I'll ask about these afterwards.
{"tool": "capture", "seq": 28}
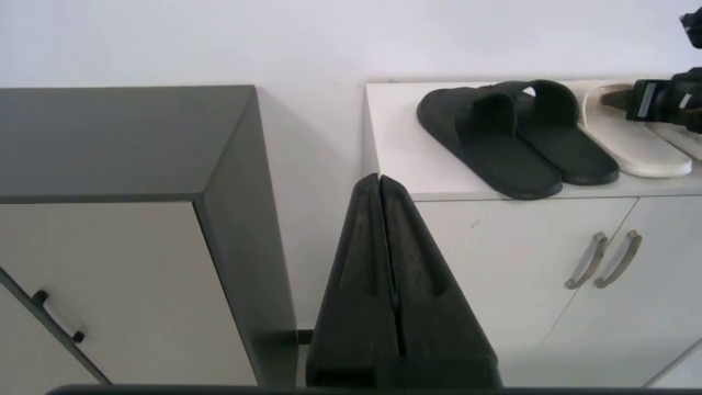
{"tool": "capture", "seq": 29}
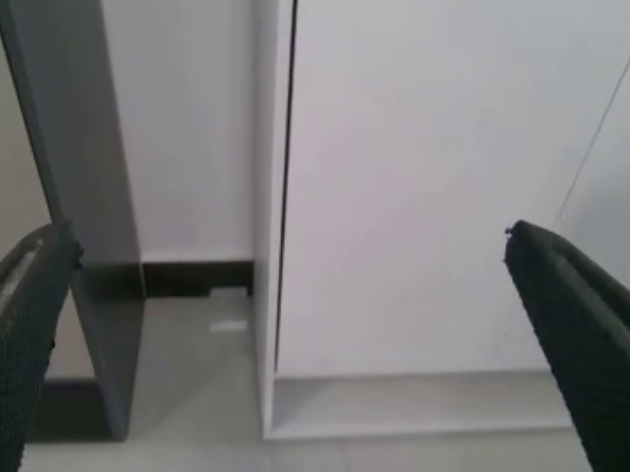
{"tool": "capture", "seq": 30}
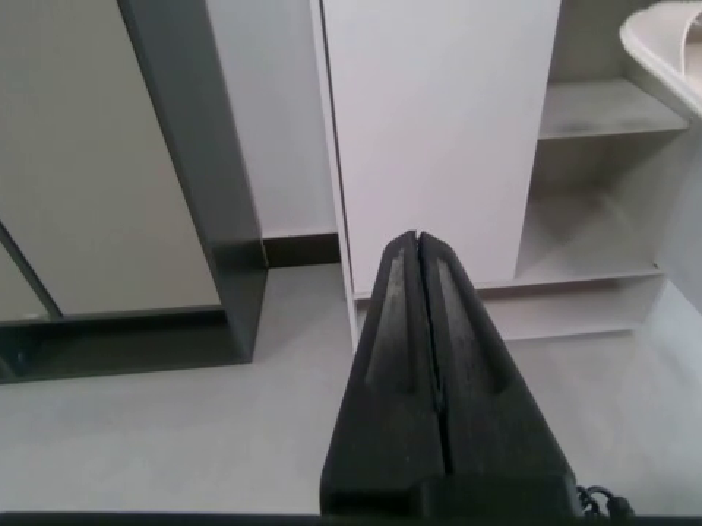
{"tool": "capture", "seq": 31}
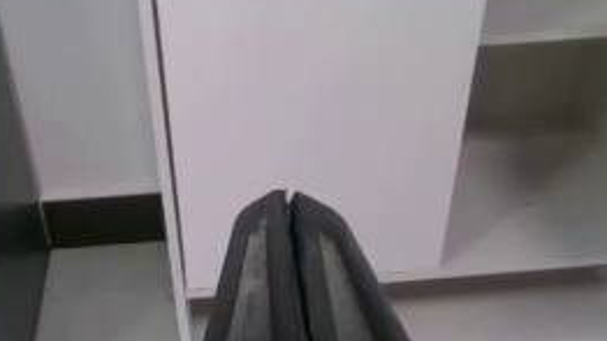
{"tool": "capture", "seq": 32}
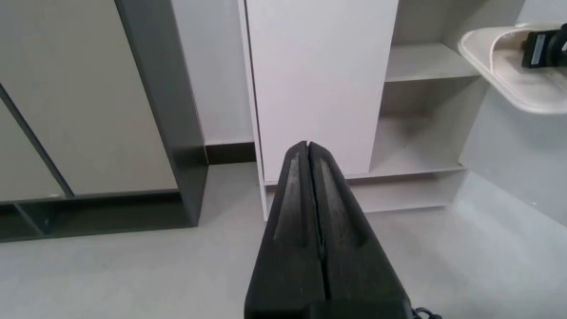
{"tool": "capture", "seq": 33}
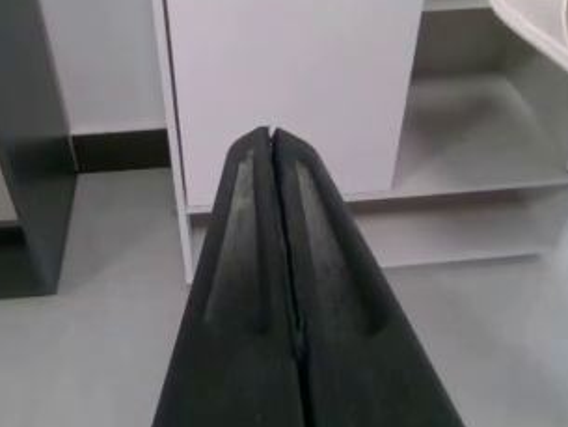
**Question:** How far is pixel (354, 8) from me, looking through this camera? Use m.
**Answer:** 0.535 m

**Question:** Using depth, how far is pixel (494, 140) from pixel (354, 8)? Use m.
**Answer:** 0.306 m

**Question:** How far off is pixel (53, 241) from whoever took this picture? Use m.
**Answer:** 0.725 m

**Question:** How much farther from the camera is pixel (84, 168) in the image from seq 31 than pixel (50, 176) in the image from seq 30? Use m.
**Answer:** 0.305 m

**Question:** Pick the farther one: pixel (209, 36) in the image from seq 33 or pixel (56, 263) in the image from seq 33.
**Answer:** pixel (56, 263) in the image from seq 33

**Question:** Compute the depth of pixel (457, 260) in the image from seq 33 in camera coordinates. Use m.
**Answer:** 0.798 m

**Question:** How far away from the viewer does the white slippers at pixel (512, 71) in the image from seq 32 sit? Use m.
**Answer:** 0.351 m

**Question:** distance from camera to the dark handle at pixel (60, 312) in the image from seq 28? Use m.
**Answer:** 0.419 m

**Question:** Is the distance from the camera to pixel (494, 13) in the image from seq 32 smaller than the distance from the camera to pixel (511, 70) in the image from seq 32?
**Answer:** no

